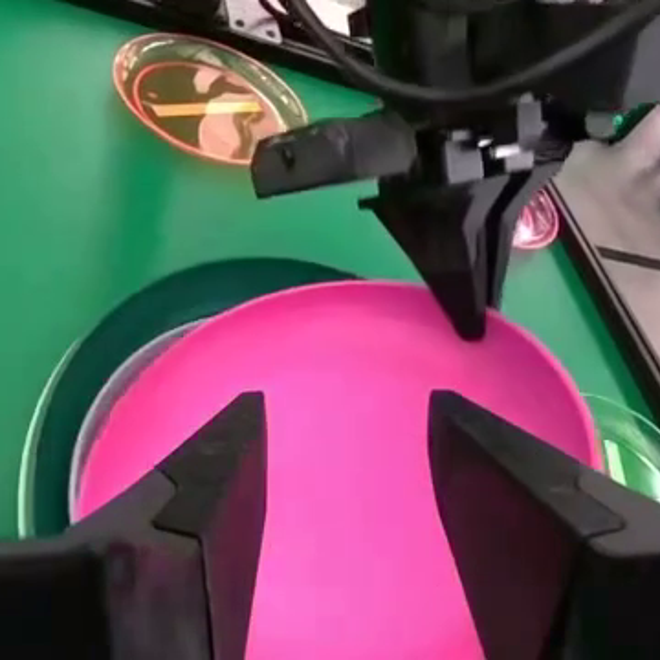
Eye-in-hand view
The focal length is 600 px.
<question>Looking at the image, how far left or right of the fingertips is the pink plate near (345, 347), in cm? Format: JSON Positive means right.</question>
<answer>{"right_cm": 1.6}</answer>
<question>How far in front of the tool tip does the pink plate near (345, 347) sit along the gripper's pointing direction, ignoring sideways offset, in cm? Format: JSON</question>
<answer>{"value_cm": 16.0}</answer>
